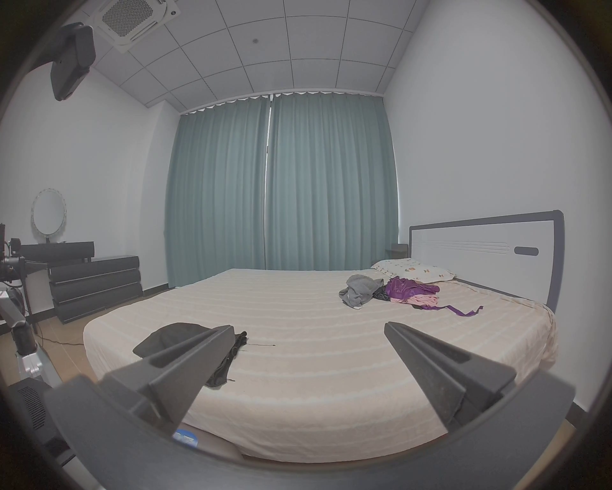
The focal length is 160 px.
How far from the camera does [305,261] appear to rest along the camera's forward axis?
1999 mm

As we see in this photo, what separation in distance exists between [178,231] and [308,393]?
262.6 cm

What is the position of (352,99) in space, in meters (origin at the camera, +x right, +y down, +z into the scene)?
(0.674, -2.118, 1.868)

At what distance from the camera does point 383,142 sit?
1876 millimetres

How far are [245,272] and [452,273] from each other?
5.849ft

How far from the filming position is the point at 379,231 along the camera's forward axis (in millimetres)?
1979

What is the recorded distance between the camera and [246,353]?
403mm

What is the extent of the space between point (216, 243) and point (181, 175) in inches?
48.24

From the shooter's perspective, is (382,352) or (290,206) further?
(290,206)

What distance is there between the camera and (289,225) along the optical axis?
197.6cm

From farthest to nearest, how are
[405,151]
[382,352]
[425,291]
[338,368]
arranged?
[405,151]
[425,291]
[382,352]
[338,368]

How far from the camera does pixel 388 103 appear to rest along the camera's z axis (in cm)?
172.3

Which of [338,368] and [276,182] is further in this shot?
[276,182]

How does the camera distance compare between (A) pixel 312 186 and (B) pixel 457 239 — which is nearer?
(B) pixel 457 239

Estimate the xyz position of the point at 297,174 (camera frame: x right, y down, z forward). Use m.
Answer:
(-0.096, -0.878, 1.940)

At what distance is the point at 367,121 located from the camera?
1873 mm

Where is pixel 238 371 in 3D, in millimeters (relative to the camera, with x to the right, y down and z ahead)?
(-166, 310, 328)

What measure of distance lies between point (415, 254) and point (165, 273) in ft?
10.906

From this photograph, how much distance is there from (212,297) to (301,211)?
1.415m

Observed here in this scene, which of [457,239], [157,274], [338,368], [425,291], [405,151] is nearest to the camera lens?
[338,368]

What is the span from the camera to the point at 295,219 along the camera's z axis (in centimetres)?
197.1

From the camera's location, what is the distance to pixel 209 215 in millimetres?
2014

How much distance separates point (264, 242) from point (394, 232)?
165.3 centimetres
